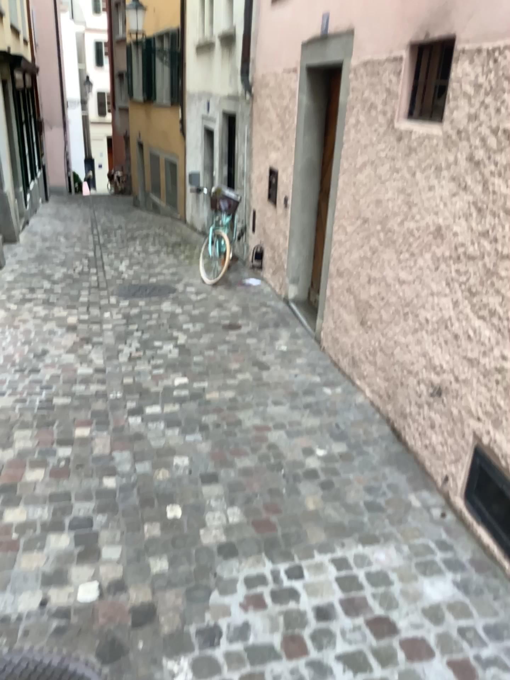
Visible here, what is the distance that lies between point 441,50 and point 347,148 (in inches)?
39.4

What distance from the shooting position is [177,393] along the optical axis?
372cm

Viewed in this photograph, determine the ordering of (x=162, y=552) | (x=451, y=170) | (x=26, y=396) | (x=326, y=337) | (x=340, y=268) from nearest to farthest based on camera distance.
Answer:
(x=162, y=552) < (x=451, y=170) < (x=26, y=396) < (x=340, y=268) < (x=326, y=337)

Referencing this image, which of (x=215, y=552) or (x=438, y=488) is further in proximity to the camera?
(x=438, y=488)

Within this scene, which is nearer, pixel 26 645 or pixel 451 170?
pixel 26 645

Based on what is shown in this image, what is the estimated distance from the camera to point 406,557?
224cm

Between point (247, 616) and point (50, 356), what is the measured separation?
293 centimetres

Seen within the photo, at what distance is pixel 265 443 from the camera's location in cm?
307

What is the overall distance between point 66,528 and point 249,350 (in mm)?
2411

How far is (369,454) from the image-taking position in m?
2.97

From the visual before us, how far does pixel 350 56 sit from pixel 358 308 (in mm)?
1696

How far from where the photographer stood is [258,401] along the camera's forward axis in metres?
3.61

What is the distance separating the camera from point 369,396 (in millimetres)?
3408

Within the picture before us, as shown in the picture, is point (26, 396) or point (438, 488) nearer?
point (438, 488)

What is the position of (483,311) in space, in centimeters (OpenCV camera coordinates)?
(95, -9, 232)

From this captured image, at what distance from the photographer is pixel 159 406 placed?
352 centimetres

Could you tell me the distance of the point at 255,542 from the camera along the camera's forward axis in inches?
91.1

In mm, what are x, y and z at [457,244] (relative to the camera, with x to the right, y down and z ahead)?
(884, -384, 2436)

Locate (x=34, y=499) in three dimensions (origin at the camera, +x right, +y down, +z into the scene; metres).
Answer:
(-0.98, 0.75, 2.51)

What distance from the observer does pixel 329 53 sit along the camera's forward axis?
167 inches

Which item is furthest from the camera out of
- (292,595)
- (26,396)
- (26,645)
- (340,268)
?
(340,268)

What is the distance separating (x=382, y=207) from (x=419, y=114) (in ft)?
1.71

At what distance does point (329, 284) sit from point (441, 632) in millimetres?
2734
